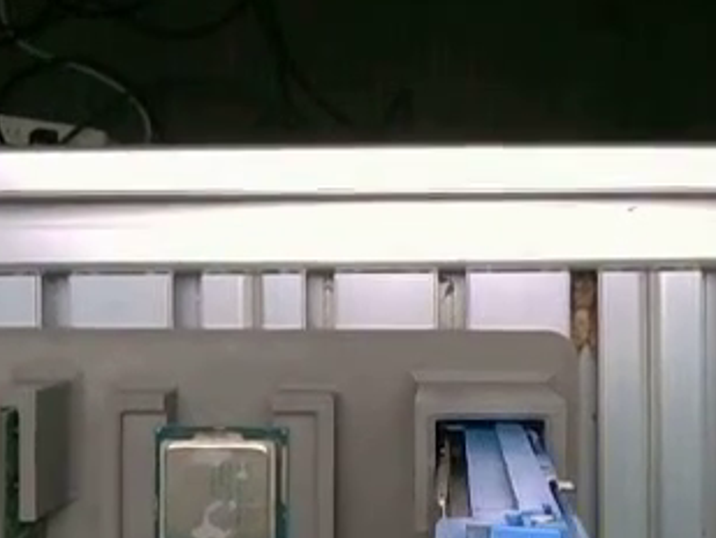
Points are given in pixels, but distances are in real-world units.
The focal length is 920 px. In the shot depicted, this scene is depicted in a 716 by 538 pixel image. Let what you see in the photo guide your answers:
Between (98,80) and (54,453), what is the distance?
0.958m

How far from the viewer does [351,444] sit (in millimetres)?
267

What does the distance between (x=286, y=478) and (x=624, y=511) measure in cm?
10.2

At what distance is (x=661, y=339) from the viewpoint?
0.886 feet

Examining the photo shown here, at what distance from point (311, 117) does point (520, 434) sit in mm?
932

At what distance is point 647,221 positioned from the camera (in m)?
0.270

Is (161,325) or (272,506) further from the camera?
(161,325)

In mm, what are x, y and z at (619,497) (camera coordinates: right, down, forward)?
(80, 69, 272)

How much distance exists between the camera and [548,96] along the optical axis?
3.583 feet

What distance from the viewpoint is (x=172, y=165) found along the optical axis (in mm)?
283

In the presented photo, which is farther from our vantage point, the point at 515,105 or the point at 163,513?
the point at 515,105

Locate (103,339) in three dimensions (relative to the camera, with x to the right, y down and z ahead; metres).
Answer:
(-0.074, 0.021, 0.278)

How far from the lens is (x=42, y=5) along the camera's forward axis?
45.58 inches

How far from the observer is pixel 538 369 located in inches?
10.33

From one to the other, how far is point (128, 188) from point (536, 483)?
16.3cm

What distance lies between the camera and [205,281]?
0.283 m

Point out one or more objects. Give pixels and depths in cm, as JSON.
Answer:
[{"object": "processor chip", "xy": [223, 499], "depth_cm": 26.1}, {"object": "grey tray", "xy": [376, 369], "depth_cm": 26.9}]
